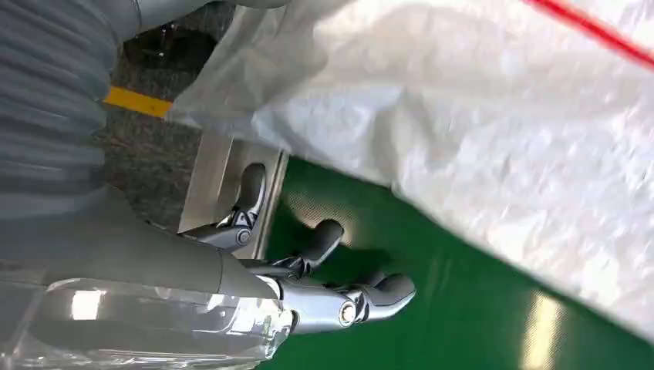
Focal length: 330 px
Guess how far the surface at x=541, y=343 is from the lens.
About 18.7 cm
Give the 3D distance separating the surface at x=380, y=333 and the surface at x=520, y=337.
About 8.0 cm
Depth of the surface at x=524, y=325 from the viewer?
About 18.7 cm
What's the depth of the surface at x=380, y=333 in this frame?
About 18.7 cm
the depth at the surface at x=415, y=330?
About 18.7 cm
